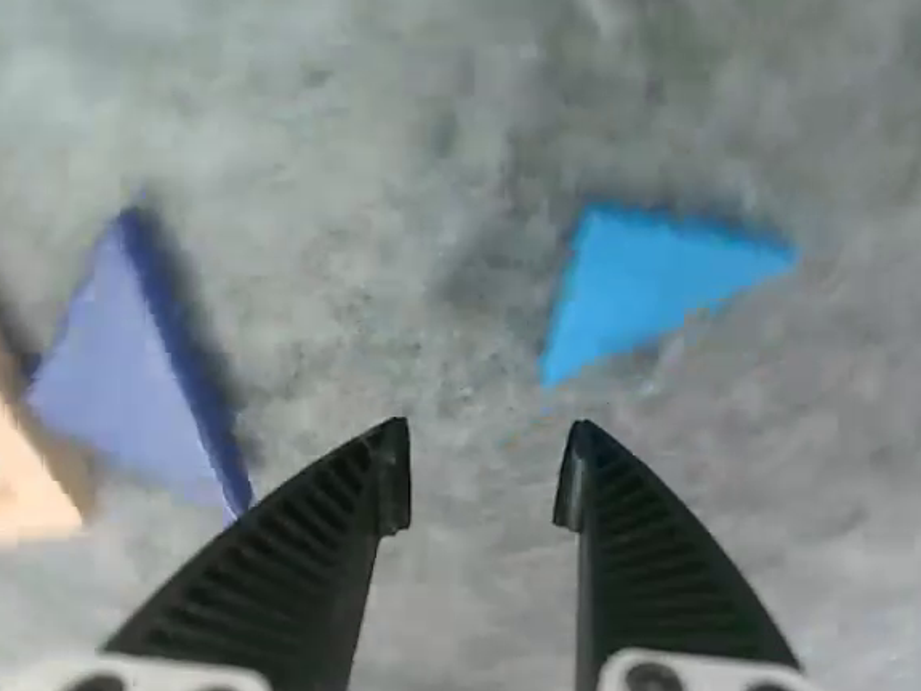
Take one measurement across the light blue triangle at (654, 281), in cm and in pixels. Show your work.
Real span: about 2.3 cm
Edge pixels: (619, 204), (675, 328)
Span in pixels = sqrt((675 - 619)^2 + (328 - 204)^2) = 136 px
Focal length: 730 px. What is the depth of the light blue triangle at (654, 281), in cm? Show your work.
Distance = focal length * real span / span in pixels = 730 * 2.3 / 136 = 12.3 cm
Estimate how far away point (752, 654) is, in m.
0.080
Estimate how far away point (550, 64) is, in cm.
10.8
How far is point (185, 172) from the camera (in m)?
0.122
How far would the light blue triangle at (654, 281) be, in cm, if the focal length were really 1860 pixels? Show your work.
Distance = focal length * real span / span in pixels = 1860 * 2.3 / 136 = 31.5 cm
